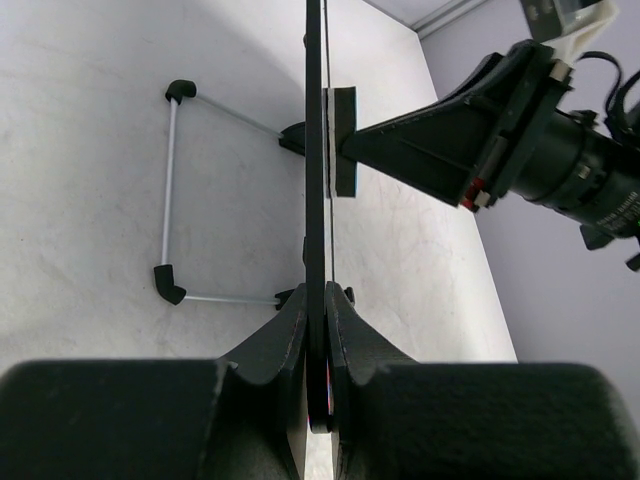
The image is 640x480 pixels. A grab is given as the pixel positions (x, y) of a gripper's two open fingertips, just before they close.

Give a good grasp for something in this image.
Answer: [[163, 69], [193, 115]]

